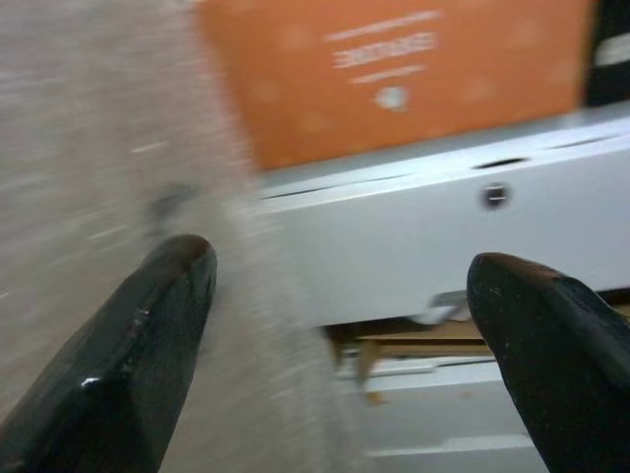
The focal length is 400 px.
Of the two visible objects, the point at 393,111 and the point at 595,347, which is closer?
the point at 595,347

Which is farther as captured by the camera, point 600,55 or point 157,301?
point 600,55

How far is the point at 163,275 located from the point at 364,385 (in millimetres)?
505

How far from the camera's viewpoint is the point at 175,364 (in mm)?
75

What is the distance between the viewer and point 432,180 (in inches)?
13.48

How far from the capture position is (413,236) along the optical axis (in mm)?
372

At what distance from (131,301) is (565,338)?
7.2 cm

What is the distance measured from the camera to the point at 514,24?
0.285 metres

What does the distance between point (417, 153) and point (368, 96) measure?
7.0cm

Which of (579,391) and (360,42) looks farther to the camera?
(360,42)

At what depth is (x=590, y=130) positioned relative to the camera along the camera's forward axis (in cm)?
32.4

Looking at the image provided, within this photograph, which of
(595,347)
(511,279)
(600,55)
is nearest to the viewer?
(595,347)

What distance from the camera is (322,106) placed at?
1.077 feet

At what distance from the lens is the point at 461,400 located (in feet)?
1.702

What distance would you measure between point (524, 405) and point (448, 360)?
1.495ft

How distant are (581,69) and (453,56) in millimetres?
95

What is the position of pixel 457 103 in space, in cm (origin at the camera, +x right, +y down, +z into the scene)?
(11.1, -10.7, 31.9)

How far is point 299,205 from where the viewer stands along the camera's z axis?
14.54 inches

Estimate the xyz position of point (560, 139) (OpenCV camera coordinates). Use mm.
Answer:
(198, -81, 327)

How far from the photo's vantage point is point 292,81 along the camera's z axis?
31.7 centimetres

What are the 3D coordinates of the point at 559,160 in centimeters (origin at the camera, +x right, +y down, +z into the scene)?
(19.2, -6.2, 31.9)

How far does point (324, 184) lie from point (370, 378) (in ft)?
0.956

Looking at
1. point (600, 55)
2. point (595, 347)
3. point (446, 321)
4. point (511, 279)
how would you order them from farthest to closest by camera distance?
point (446, 321), point (600, 55), point (511, 279), point (595, 347)
